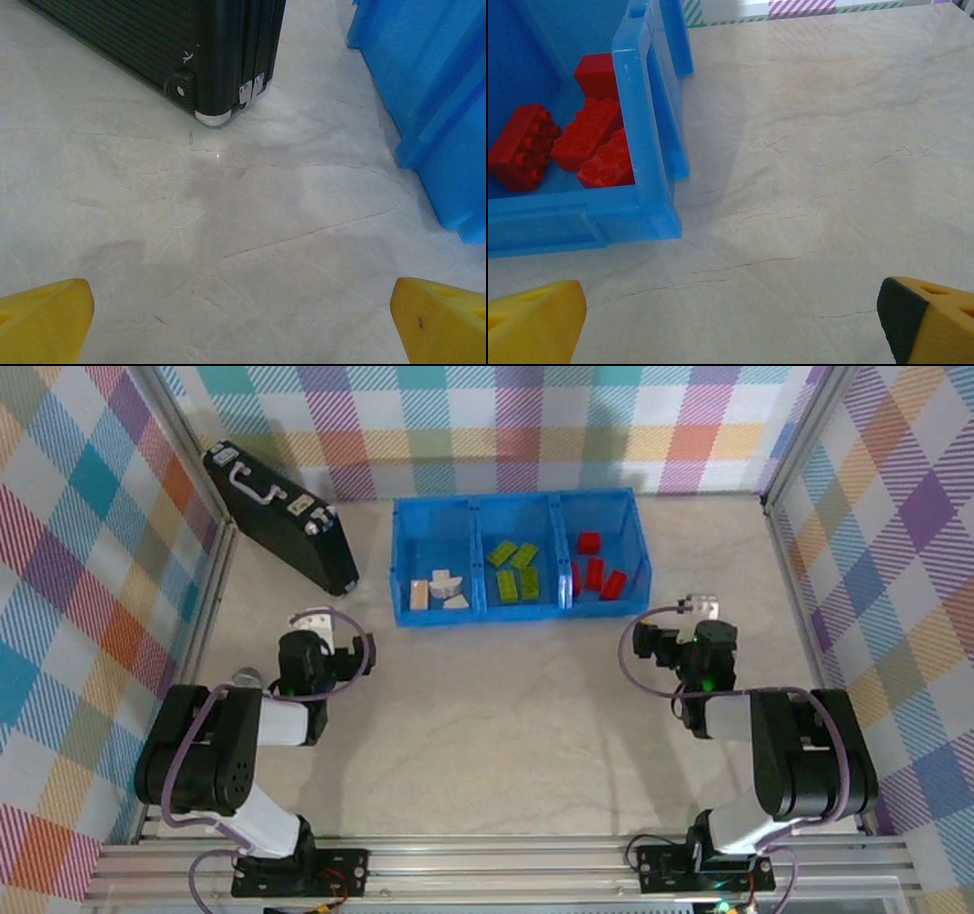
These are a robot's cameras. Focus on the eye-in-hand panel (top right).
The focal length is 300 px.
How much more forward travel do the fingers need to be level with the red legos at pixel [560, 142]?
14.1 centimeters.
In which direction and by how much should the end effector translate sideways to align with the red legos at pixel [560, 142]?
Left 12.5 centimeters.
